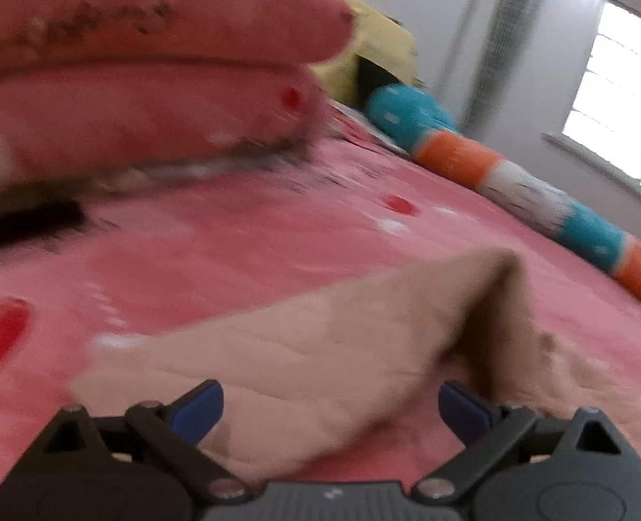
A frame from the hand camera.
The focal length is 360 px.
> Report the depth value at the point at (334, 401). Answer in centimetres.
Depth: 17.7 centimetres.
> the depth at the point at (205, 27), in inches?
The depth is 12.6 inches.
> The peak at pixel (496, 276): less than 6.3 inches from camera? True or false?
False
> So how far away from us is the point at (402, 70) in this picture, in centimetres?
145.7 centimetres from the camera.
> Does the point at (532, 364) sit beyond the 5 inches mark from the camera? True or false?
True
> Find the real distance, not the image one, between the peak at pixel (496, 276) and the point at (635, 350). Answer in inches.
~17.3 inches
